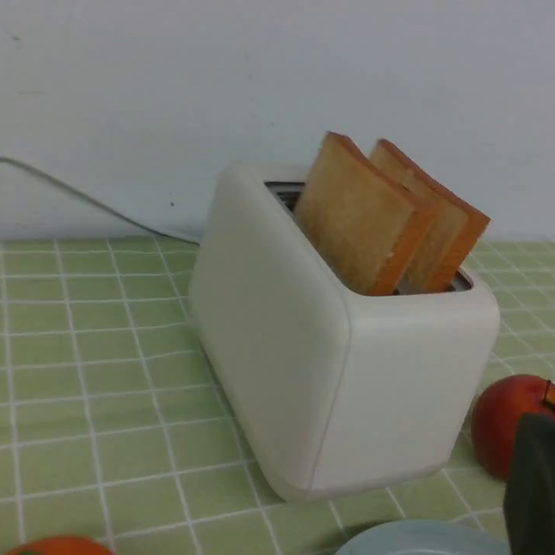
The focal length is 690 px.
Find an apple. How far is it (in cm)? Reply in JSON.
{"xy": [513, 395], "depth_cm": 51.4}
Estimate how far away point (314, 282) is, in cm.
40.7
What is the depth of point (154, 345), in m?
0.583
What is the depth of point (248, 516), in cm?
45.3
